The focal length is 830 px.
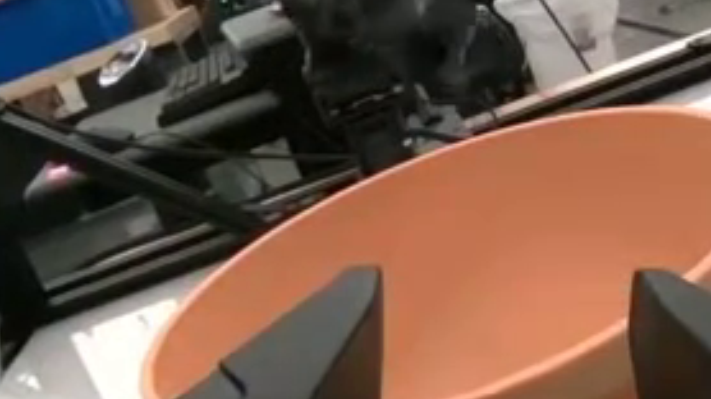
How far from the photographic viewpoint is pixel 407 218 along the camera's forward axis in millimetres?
259

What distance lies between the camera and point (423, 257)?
0.26 meters

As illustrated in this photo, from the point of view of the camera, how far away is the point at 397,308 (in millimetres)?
253

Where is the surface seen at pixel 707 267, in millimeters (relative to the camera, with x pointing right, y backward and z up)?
(61, -141, -12)

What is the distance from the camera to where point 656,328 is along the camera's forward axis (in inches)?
3.63

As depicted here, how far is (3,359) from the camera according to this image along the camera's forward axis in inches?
27.22

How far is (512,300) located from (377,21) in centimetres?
36.6

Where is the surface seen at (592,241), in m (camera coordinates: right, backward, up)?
(0.071, -0.244, -0.013)

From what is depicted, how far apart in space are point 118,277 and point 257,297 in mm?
538

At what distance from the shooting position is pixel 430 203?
0.854ft

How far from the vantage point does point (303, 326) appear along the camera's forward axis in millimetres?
86

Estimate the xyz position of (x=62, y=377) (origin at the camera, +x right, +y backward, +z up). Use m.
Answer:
(-0.207, -0.614, -0.126)

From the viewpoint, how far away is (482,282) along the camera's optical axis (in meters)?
0.26

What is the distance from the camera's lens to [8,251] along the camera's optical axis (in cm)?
72.9
